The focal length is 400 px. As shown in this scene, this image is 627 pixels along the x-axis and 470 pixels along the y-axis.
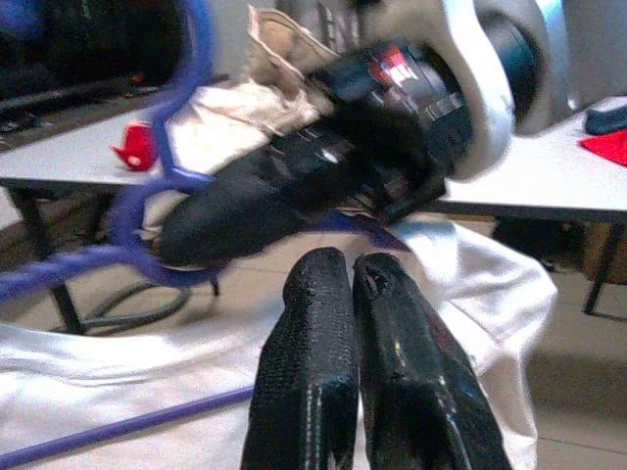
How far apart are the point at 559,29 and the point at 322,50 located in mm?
607

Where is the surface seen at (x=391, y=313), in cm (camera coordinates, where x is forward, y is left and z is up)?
(6.8, -1.3, -1.3)

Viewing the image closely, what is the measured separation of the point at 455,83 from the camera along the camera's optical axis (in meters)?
0.117

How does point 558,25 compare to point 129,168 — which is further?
point 129,168

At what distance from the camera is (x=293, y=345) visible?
0.205 ft

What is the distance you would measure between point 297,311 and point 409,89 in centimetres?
7.7

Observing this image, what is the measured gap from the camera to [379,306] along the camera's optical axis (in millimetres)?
71

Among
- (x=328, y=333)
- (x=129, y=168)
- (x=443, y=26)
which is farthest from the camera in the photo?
(x=129, y=168)

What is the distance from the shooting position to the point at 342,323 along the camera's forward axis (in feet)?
0.218

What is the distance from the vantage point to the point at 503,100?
11.8 centimetres

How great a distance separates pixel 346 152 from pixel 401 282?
6.2 cm

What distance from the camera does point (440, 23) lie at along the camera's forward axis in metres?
0.113

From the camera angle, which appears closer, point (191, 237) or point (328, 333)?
point (328, 333)

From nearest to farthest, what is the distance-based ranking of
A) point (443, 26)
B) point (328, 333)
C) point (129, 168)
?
point (328, 333), point (443, 26), point (129, 168)

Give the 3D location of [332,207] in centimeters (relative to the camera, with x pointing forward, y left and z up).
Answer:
(13.5, -0.6, 1.0)

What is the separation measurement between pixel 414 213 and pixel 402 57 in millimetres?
53

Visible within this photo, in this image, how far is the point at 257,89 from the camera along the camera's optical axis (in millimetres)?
615

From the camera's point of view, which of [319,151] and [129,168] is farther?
[129,168]

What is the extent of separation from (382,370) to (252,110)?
1.902 ft

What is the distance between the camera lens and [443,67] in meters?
0.117

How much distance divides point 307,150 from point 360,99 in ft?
0.076

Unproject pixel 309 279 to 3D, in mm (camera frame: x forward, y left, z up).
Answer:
(76, 1, -8)

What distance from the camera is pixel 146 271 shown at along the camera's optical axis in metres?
0.130
